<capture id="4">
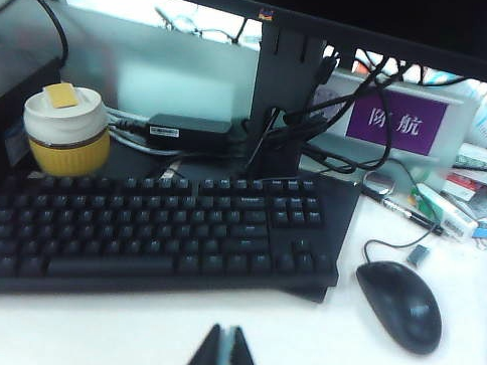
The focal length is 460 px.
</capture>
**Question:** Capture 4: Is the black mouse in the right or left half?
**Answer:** right

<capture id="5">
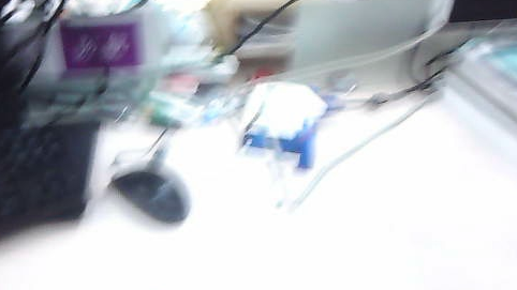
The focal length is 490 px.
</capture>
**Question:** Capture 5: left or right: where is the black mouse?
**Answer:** left

